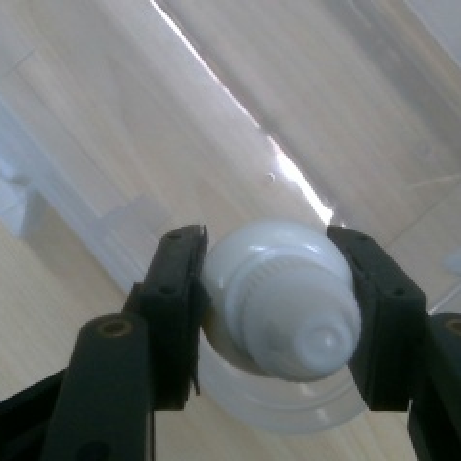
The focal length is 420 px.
the white bottle width, estimated: 1.1 inches
the white bottle camera range: 2.7 inches
